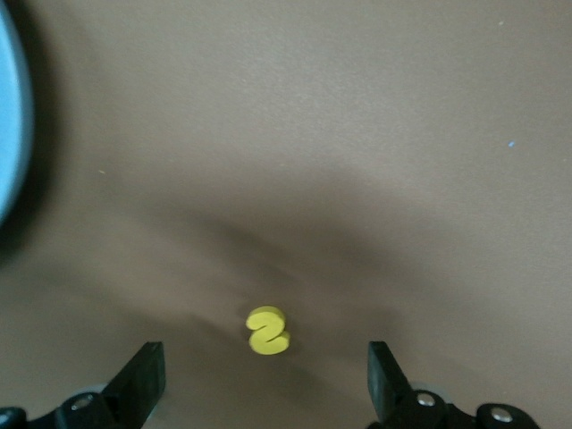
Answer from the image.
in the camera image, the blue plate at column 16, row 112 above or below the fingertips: above
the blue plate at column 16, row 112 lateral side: left
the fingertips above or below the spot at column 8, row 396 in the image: above
